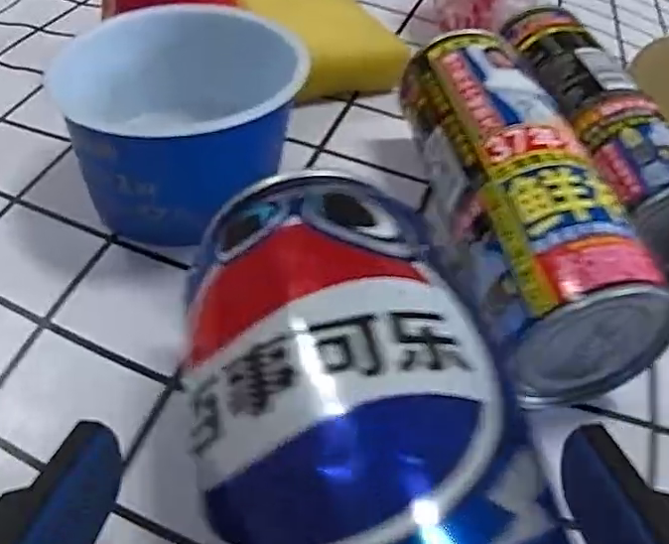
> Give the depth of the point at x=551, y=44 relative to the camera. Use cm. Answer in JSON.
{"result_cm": 23}
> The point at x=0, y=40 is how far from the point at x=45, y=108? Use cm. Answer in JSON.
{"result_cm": 9}
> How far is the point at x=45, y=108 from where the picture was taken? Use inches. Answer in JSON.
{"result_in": 9}
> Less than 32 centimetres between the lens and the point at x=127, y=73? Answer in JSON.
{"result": true}
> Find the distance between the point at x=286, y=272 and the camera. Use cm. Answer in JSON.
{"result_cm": 11}
